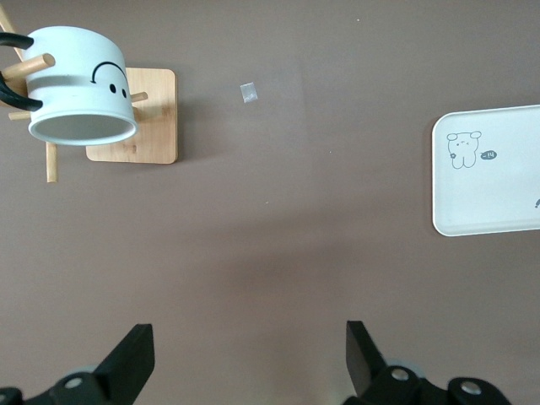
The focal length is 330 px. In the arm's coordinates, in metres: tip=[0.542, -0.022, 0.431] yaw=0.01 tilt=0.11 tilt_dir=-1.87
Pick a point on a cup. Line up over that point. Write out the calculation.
Cup: at (78, 100)
Spot straight below the gripper: (275, 193)
Offset right in the picture ≈ -0.165 m
Offset up in the picture ≈ 0.131 m
Picture right, in the arm's axes = (cos(yaw), sin(yaw)) = (cos(0.01), sin(0.01)) = (1.000, 0.010)
Picture up, in the arm's axes = (-sin(yaw), cos(yaw)) = (-0.010, 1.000)
Move = offset right × picture right + offset up × picture up = -0.165 × (1.000, 0.010) + 0.131 × (-0.010, 1.000) = (-0.166, 0.129) m
Target = tip + move = (0.542, -0.022) + (-0.166, 0.129) = (0.376, 0.107) m
Length of the move = √((-0.166)² + 0.129²) = 0.210 m
Lined up to begin with (within 0.02 m)? 0.210 ≥ 0.02, so no
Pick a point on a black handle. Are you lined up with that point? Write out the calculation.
Black handle: at (30, 103)
Spot straight below the gripper: (275, 193)
Offset right in the picture ≈ -0.199 m
Offset up in the picture ≈ 0.128 m
Picture right, in the arm's axes = (cos(yaw), sin(yaw)) = (cos(0.01), sin(0.01)) = (1.000, 0.010)
Picture up, in the arm's axes = (-sin(yaw), cos(yaw)) = (-0.010, 1.000)
Move = offset right × picture right + offset up × picture up = -0.199 × (1.000, 0.010) + 0.128 × (-0.010, 1.000) = (-0.200, 0.126) m
Target = tip + move = (0.542, -0.022) + (-0.200, 0.126) = (0.342, 0.104) m
Length of the move = √((-0.200)² + 0.126²) = 0.236 m
Lined up (within 0.02 m)? 0.236 ≥ 0.02, so no
